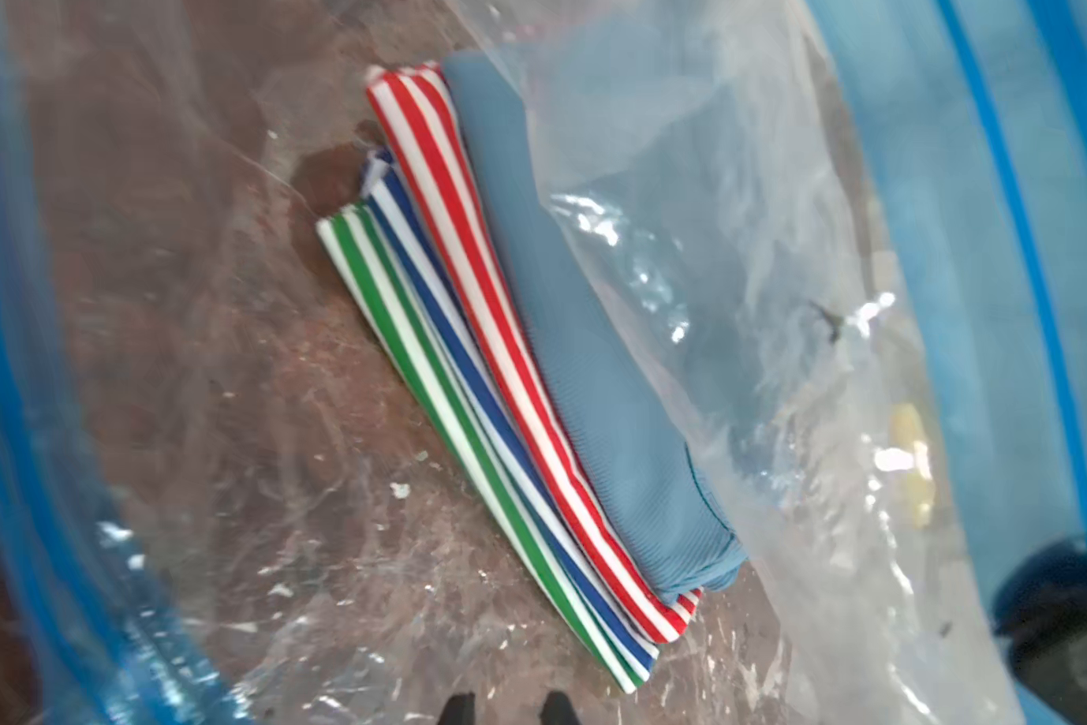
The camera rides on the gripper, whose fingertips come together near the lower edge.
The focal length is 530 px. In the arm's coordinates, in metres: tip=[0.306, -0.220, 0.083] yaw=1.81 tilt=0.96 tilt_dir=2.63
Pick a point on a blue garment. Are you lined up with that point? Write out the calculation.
Blue garment: at (680, 543)
Where the gripper would land if lowered vertically: (330, 653)
Error right in the picture ≈ 0.115 m
Error up in the picture ≈ 0.024 m
Picture right, in the arm's axes = (cos(yaw), sin(yaw)) = (cos(1.81), sin(1.81)) = (-0.237, 0.972)
Picture up, in the arm's axes = (-sin(yaw), cos(yaw)) = (-0.972, -0.237)
Move = error right * picture right + error up * picture up = 0.115 * (-0.237, 0.972) + 0.024 * (-0.972, -0.237) = (-0.051, 0.106) m
New position = tip + move = (0.306, -0.220) + (-0.051, 0.106) = (0.255, -0.114) m
Distance to move = sqrt((-0.051)^2 + 0.106^2) = 0.118 m
Lined up (within 0.02 m)? 0.118 >= 0.02, so no
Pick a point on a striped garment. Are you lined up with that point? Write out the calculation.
Striped garment: at (386, 194)
Where the gripper would land if lowered vertically: (330, 653)
Error right in the picture ≈ 0.001 m
Error up in the picture ≈ 0.120 m
Picture right, in the arm's axes = (cos(yaw), sin(yaw)) = (cos(1.81), sin(1.81)) = (-0.237, 0.972)
Picture up, in the arm's axes = (-sin(yaw), cos(yaw)) = (-0.972, -0.237)
Move = error right * picture right + error up * picture up = 0.001 * (-0.237, 0.972) + 0.120 * (-0.972, -0.237) = (-0.117, -0.027) m
New position = tip + move = (0.306, -0.220) + (-0.117, -0.027) = (0.189, -0.247) m
Distance to move = sqrt((-0.117)^2 + (-0.027)^2) = 0.120 m
Lined up (within 0.02 m)? 0.120 >= 0.02, so no
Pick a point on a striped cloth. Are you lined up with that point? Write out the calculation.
Striped cloth: at (360, 253)
Where the gripper would land if lowered vertically: (330, 653)
Error right in the picture ≈ -0.003 m
Error up in the picture ≈ 0.104 m
Picture right, in the arm's axes = (cos(yaw), sin(yaw)) = (cos(1.81), sin(1.81)) = (-0.237, 0.972)
Picture up, in the arm's axes = (-sin(yaw), cos(yaw)) = (-0.972, -0.237)
Move = error right * picture right + error up * picture up = -0.003 * (-0.237, 0.972) + 0.104 * (-0.972, -0.237) = (-0.100, -0.028) m
New position = tip + move = (0.306, -0.220) + (-0.100, -0.028) = (0.206, -0.248) m
Distance to move = sqrt((-0.100)^2 + (-0.028)^2) = 0.104 m
Lined up (within 0.02 m)? 0.104 >= 0.02, so no
